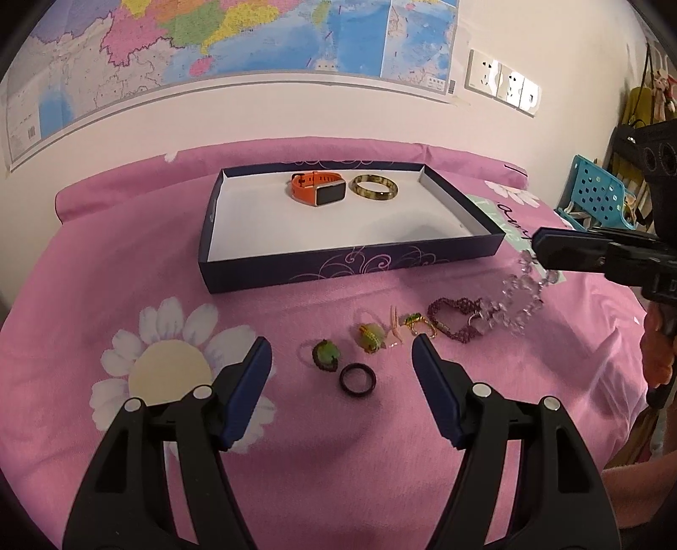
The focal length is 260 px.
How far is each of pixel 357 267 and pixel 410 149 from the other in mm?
321

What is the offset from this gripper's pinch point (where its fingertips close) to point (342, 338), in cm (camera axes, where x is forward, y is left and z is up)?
(4.1, -0.1, -1.0)

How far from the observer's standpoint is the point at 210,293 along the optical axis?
0.184m

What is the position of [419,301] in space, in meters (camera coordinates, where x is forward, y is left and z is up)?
(0.202, -0.063, -0.023)

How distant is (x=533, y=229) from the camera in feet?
1.098

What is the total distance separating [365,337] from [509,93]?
1.943 ft

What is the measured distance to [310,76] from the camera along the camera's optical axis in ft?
1.009

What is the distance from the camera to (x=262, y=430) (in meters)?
0.119

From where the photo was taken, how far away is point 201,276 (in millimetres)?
196

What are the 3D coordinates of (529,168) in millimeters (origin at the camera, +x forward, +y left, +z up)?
(537, -523, 288)

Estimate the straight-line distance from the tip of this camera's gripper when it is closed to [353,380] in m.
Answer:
0.037

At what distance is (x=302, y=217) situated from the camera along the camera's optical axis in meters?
0.271

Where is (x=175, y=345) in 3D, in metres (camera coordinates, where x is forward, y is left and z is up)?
(0.147, 0.113, -0.050)

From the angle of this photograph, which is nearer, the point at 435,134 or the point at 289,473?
the point at 289,473

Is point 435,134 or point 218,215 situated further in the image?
point 435,134

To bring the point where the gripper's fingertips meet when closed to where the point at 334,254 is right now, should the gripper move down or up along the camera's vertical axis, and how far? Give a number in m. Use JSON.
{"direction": "up", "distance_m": 0.049}

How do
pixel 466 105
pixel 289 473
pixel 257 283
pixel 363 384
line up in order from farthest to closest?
pixel 466 105 > pixel 257 283 > pixel 363 384 > pixel 289 473

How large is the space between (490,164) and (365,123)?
311mm

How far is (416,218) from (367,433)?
0.799 feet

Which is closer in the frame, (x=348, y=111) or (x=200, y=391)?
(x=200, y=391)

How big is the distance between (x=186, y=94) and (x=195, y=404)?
0.408 m

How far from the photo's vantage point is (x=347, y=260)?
20.1 centimetres

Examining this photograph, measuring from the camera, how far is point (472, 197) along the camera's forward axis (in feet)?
1.192

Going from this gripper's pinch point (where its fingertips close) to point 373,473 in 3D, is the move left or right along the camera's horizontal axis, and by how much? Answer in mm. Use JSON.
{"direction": "right", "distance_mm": 18}

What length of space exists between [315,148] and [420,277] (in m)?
0.271

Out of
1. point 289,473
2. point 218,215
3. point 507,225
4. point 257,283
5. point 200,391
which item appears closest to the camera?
point 200,391

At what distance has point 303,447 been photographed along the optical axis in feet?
0.379
